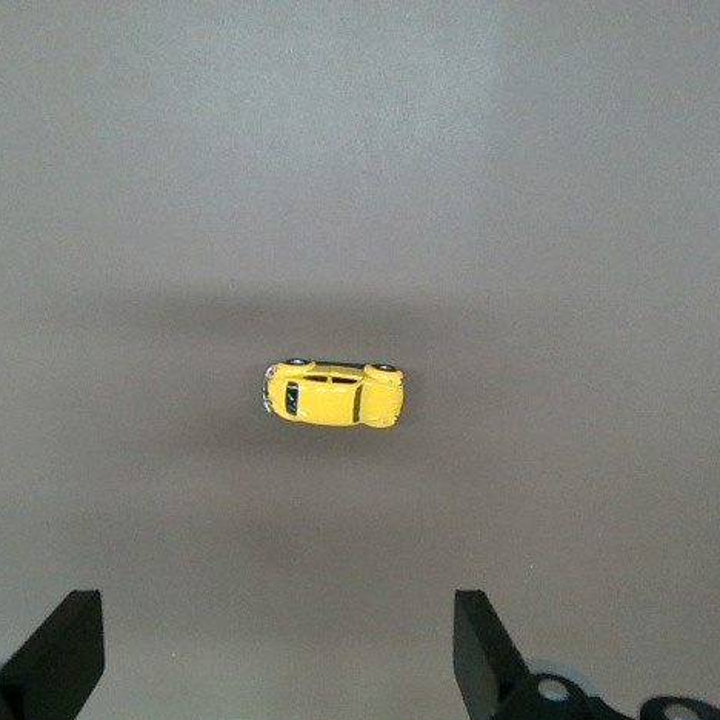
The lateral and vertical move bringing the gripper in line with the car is 0.012 m right and 0.025 m up.
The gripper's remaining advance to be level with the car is 0.284 m.
